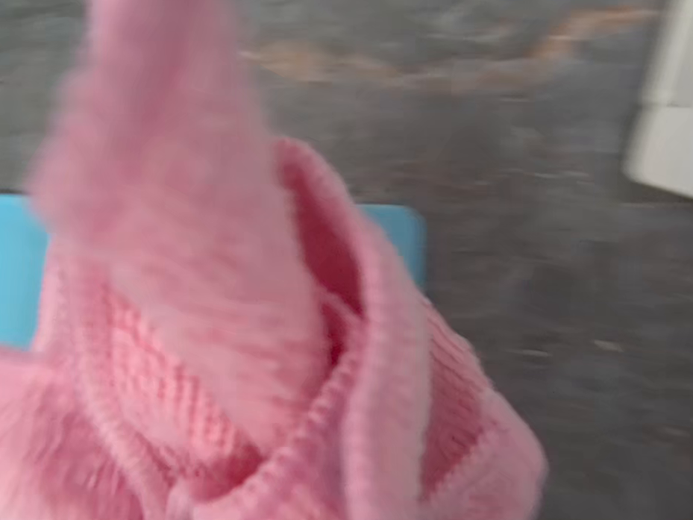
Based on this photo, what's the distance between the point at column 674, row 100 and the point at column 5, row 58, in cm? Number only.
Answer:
19.8
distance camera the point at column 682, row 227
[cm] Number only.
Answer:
13.5
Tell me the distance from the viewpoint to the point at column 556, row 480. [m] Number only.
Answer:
0.120
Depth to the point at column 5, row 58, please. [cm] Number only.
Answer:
16.3
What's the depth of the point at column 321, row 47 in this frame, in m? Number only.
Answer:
0.157
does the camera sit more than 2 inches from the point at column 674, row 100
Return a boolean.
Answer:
True
